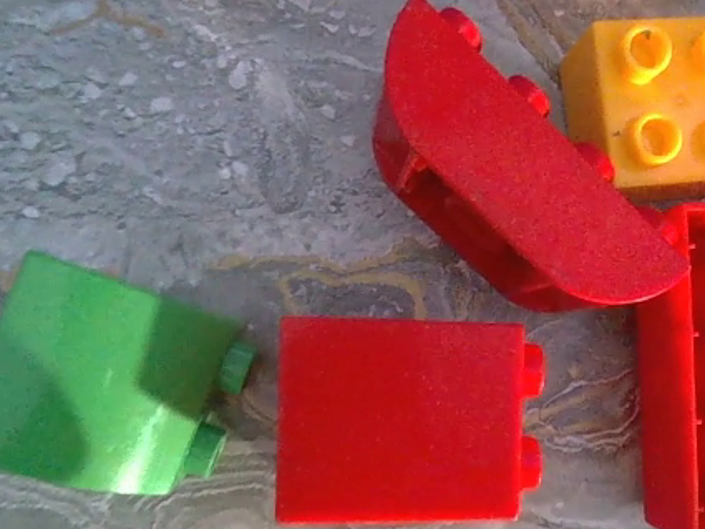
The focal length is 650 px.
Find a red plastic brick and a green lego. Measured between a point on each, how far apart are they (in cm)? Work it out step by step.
Red plastic brick: at (400, 412), depth ≈ 10.1 cm
Green lego: at (98, 375), depth ≈ 9.7 cm
Gap in the image plane ≈ 4.5 cm
Depth gap = 10.1 - 9.7 = 0.4 cm
Total distance = sqrt(gap in the image plane^2 + depth gap^2) = sqrt(4.5^2 + 0.4^2) = 4.5 cm
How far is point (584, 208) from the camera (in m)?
0.106
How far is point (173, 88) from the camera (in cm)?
12.5
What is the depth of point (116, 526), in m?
0.123
